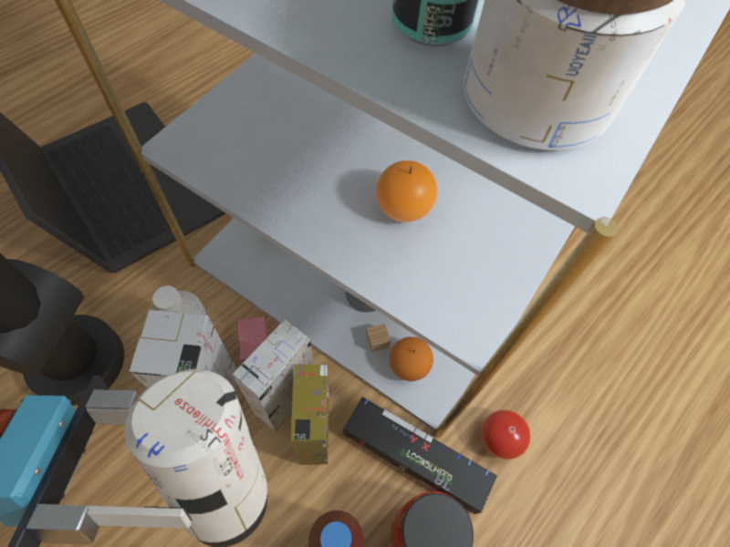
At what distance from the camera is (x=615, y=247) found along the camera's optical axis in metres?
0.895

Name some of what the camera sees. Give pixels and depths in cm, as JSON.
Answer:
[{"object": "box", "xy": [420, 455], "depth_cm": 68.3}, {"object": "block", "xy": [378, 337], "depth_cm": 75.5}, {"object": "jar", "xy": [200, 454], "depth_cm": 29.7}]

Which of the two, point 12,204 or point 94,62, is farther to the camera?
point 12,204

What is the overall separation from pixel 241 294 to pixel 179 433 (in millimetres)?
518

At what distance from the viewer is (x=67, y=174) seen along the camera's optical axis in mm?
899

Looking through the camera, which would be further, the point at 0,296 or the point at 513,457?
the point at 513,457

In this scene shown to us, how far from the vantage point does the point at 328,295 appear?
814 mm

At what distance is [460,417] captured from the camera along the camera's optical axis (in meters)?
0.747

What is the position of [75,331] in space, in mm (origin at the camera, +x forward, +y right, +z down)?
(672, -369, 74)

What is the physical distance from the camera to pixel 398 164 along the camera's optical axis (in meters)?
0.544

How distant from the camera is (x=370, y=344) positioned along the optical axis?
756mm

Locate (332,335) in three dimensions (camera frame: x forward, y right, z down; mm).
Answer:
(784, -48, 92)

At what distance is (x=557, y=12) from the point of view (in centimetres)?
22.7

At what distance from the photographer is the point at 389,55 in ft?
1.078

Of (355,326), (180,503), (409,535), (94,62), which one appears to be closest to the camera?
(180,503)

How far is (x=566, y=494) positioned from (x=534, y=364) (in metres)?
0.181

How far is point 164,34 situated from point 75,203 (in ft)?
1.465

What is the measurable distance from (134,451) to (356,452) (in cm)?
45.8
